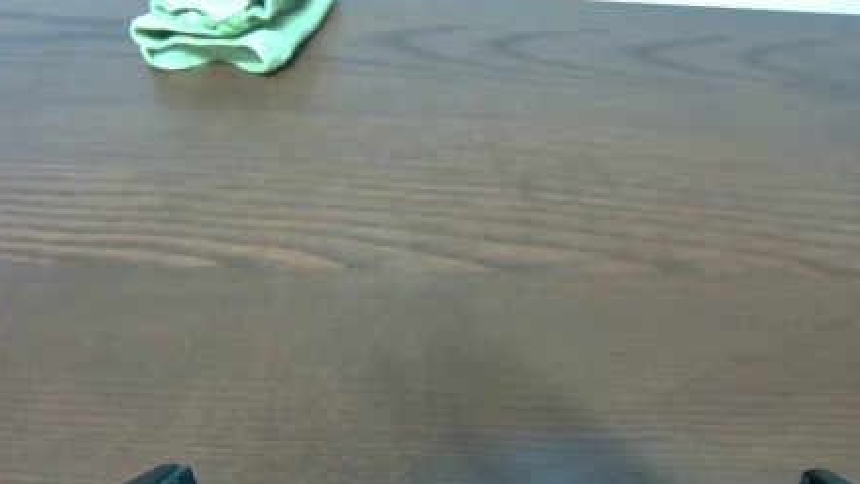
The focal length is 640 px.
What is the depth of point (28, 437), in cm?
24.4
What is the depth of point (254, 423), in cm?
25.5
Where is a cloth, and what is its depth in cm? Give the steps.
Location: (237, 6)
Endpoints: (148, 13), (325, 13)
Size in pixels = 325 − 148 = 177 px
True size ≈ 12.4 cm
Distance = focal length × true size / size in pixels = 640 × 12.4 / 177 = 44.8 cm
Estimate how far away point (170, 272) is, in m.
0.310
